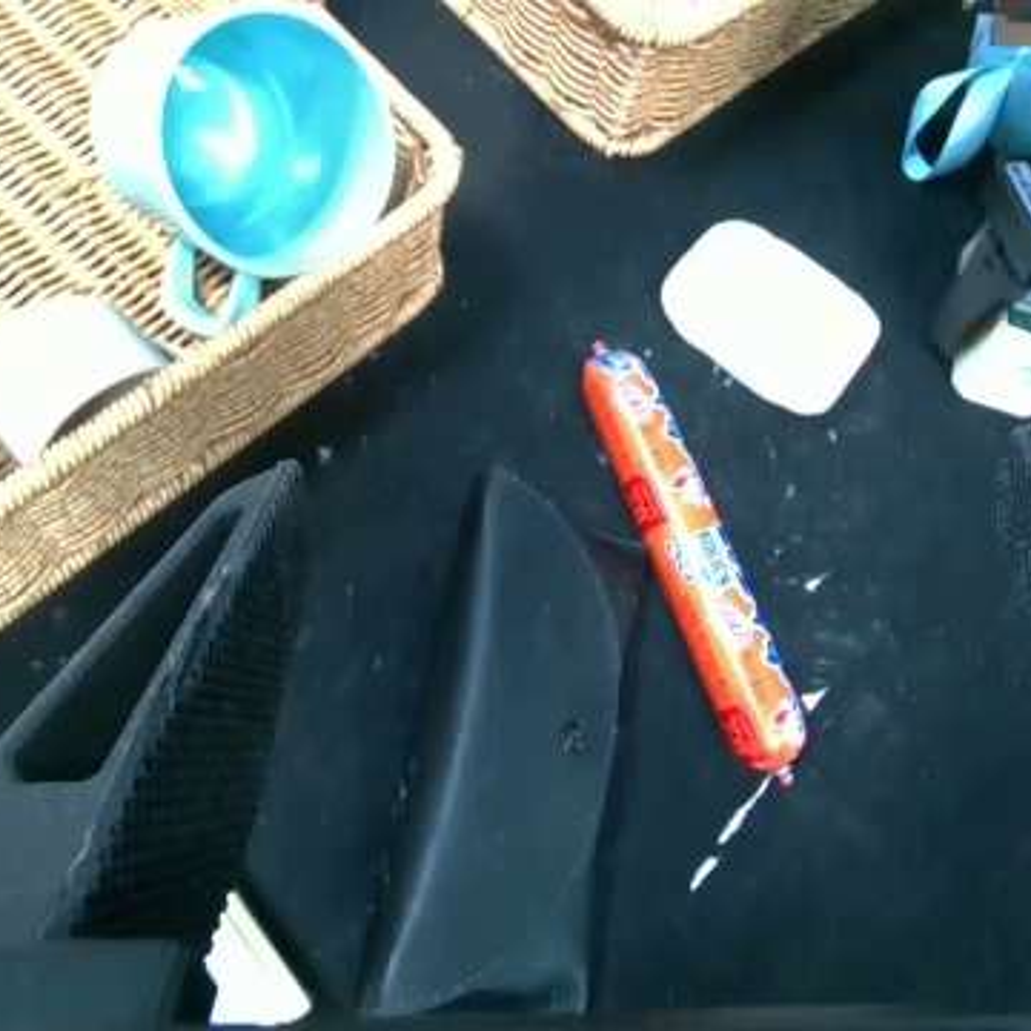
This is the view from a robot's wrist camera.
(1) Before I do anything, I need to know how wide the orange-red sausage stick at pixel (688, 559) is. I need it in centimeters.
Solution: 2.7 centimeters
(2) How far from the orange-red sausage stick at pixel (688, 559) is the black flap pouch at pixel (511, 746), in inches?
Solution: 3.6 inches
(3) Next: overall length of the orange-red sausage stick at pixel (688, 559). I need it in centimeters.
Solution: 17.1 centimeters
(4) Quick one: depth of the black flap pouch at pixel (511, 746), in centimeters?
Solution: 28.0 centimeters
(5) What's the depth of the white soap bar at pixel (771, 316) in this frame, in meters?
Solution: 0.394 meters
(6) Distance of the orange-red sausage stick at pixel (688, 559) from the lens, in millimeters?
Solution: 327 millimeters
